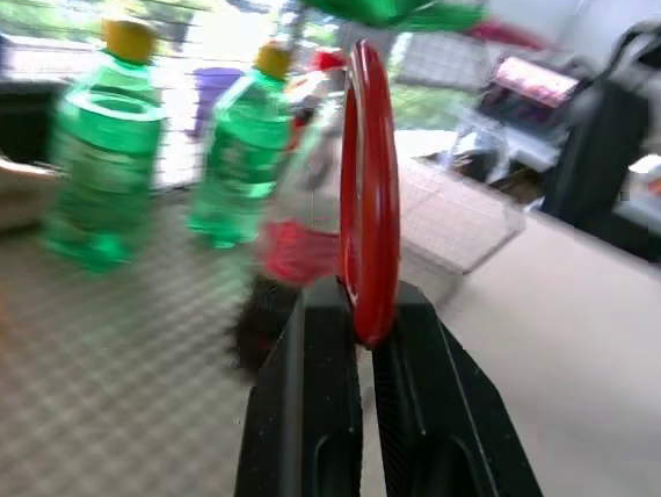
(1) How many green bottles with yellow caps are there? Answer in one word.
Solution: Two
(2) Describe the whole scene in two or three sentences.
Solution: A black gripper holds a shiny red object in the middle of the view. Behind it, green bottles with yellow caps stand on a patterned surface, next to a wire basket and a plain pale surface. The background is blurry, with bright light and greenery showing through a mesh or grid.
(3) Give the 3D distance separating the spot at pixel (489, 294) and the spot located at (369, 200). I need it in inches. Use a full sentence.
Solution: Going straight from the spot at pixel (489, 294) to the spot located at (369, 200) covers 16.6 inches.
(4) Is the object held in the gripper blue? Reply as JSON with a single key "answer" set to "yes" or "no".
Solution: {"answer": "no"}
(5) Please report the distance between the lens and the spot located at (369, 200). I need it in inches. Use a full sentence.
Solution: The spot located at (369, 200) has a depth from the camera of 2.6 inches.
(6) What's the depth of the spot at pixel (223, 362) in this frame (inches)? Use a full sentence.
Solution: The spot at pixel (223, 362) has a depth from the camera of 10.8 inches.
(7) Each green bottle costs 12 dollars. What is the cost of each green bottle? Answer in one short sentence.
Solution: Each green bottle costs 12 dollars.
